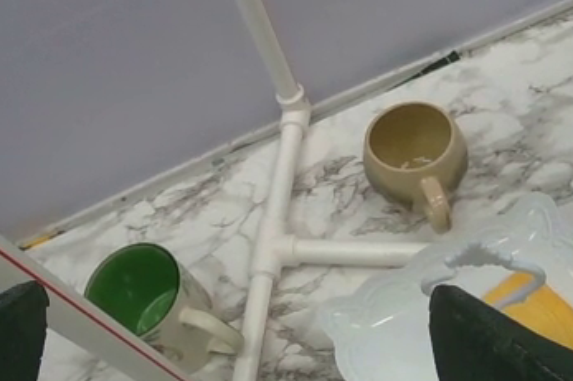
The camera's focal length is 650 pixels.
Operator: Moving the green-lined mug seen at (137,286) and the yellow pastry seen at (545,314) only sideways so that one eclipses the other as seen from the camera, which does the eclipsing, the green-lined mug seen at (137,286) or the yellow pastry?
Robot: The yellow pastry.
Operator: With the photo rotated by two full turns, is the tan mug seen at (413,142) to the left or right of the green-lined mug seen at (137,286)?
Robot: Right.
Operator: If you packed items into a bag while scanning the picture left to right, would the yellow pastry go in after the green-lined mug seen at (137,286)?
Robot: Yes.
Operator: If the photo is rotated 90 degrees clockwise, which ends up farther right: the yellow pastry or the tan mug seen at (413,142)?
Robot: The tan mug.
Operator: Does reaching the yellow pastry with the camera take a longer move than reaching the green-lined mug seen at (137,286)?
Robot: No.
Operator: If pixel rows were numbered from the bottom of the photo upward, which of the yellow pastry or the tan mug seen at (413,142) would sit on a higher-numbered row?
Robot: The tan mug.
